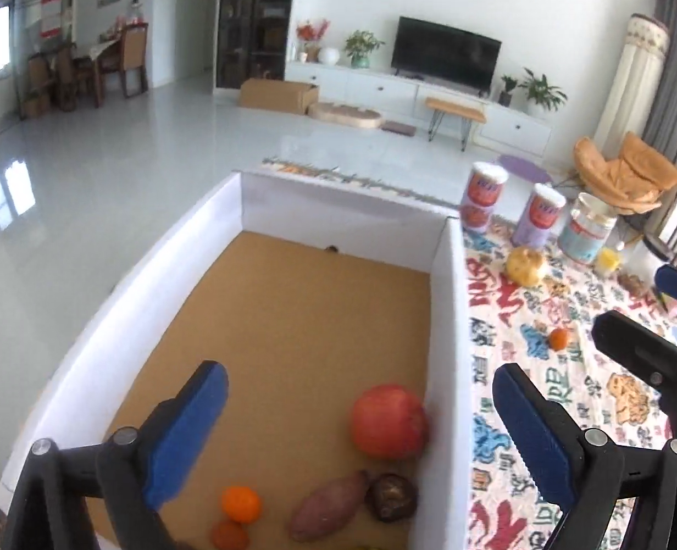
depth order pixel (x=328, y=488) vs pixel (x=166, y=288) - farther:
pixel (x=166, y=288)
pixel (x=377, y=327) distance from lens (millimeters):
384
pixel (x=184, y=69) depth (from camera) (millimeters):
3357
